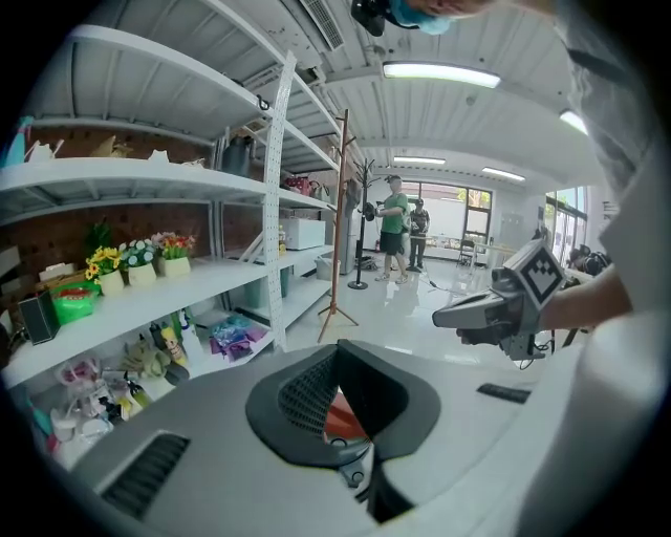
distance from camera to the spot at [258, 145]: 0.94 m
the spot at [348, 273] depth from viewpoint: 2.78 m
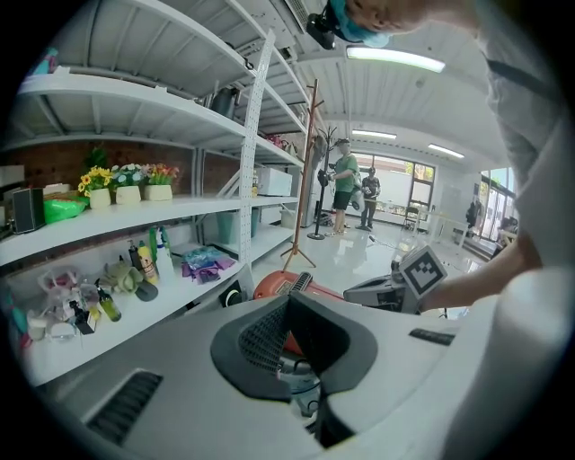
distance from camera to the spot at [365, 141]: 4.17 m
the spot at [408, 178] depth from viewpoint: 4.07 m
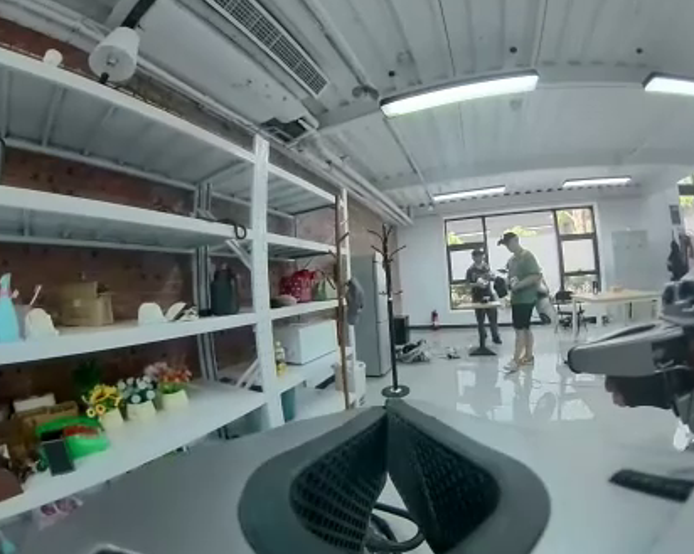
distance from camera to the spot at [536, 117]: 2.10 m
the spot at [566, 266] depth from viewpoint: 4.45 m
